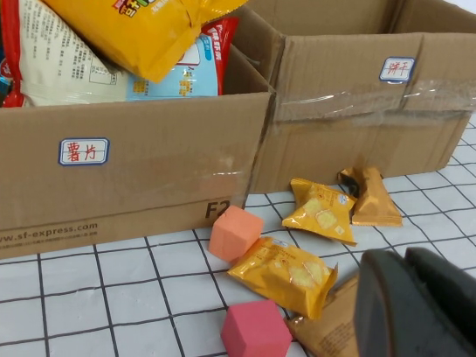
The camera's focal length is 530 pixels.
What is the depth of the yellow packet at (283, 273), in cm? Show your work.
Actual size ≈ 7.8 cm
Endpoints: (244, 255), (325, 294)
Apparent size = √((325 - 244)² + (294 - 255)²) = 90 px
Depth = focal length · actual size / apparent size = 530 · 7.8 / 90 = 45.9 cm
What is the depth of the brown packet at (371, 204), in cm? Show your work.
Actual size ≈ 6.4 cm
Endpoints: (361, 169), (378, 225)
Apparent size = √((378 - 361)² + (225 - 169)²) = 59 px
Depth = focal length · actual size / apparent size = 530 · 6.4 / 59 = 57.5 cm
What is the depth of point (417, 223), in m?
0.584
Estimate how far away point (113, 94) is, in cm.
41.4
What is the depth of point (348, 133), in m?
0.575
